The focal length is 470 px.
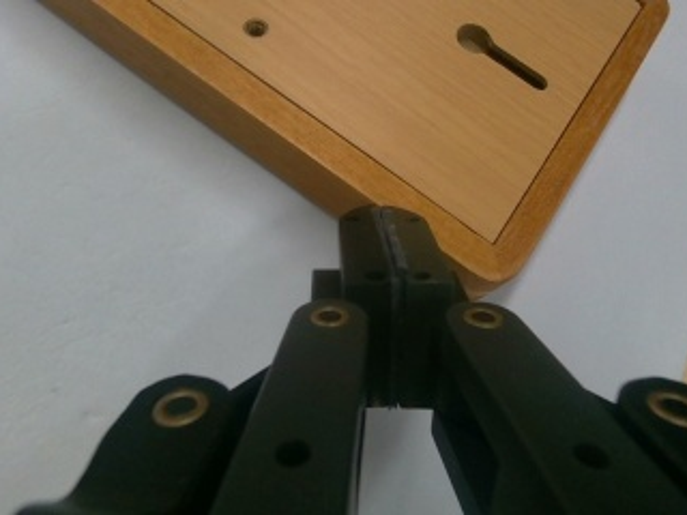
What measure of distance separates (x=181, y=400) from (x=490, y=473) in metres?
0.044

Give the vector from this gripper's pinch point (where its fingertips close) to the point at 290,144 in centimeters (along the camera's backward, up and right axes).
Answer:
(-1.0, 2.4, -1.9)

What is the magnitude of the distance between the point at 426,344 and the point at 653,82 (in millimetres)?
148

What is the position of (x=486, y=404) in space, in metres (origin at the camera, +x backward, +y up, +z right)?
(-0.061, -0.019, 0.019)

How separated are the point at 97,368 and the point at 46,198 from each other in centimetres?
4.5

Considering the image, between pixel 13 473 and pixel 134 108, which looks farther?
pixel 134 108

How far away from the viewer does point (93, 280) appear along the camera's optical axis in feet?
0.359

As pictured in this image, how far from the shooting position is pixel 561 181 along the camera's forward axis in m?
0.121

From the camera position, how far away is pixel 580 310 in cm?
12.7

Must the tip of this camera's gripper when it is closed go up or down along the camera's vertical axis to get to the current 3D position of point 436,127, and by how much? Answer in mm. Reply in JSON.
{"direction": "up", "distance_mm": 29}

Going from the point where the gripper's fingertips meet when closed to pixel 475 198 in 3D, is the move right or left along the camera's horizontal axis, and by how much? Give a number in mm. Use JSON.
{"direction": "right", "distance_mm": 26}

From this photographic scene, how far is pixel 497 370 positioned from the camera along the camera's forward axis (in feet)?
0.207

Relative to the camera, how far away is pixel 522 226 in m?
0.113

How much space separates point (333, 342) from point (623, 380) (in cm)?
9.4

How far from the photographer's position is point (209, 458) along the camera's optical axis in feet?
0.175

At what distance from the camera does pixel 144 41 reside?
0.390 feet

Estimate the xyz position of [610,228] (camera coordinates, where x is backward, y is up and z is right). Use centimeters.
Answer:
(-13.8, 0.9, 8.0)

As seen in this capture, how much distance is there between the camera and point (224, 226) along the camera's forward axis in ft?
0.392

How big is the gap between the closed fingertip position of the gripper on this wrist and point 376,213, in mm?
7

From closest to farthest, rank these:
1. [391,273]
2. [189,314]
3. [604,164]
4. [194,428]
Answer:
[194,428] → [391,273] → [189,314] → [604,164]

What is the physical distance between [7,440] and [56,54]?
10.1 cm

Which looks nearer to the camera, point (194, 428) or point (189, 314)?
point (194, 428)

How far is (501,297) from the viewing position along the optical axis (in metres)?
0.118

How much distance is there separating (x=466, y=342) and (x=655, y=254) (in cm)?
10.2

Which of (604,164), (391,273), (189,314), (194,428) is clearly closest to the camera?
(194,428)

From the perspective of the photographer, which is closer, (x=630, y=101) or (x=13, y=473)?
(x=13, y=473)

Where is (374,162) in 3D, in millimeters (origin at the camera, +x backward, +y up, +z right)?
(-110, 23, 7)
